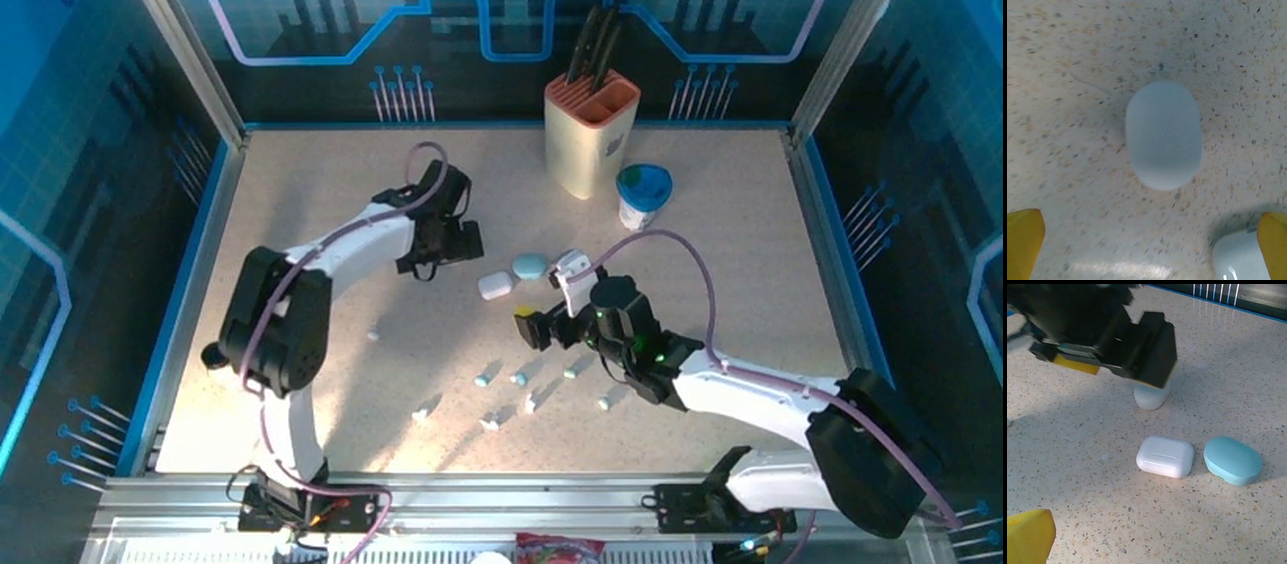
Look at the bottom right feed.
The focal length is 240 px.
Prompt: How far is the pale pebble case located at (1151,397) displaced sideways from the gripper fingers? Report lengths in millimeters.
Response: Left by 26 millimeters.

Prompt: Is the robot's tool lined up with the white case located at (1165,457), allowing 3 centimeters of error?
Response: No.

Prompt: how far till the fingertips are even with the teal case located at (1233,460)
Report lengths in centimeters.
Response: About 13 centimeters.

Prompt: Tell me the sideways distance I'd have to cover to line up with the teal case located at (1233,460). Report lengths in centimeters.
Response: Right by 6 centimeters.

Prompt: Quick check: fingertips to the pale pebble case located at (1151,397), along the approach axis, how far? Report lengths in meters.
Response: About 0.24 meters.

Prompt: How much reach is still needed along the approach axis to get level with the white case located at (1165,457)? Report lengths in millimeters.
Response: About 144 millimeters.

